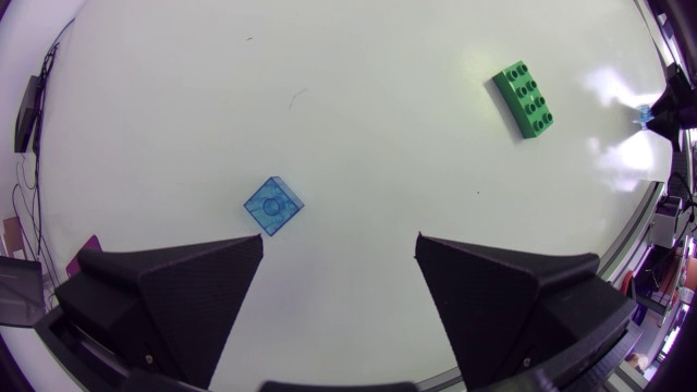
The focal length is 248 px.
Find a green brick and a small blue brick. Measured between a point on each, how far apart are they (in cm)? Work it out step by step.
Green brick: at (522, 99), depth ~ 15.6 cm
Small blue brick: at (273, 205), depth ~ 17.1 cm
Gap across the image ~ 21.7 cm
Depth gap = 17.1 - 15.6 = 1.5 cm
Distance = sqrt(gap across the image**2 + depth gap**2) = sqrt(21.7**2 + 1.5**2) = 21.8 cm
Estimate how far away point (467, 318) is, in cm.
6.4
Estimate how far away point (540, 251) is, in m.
0.176
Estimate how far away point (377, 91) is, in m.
0.183
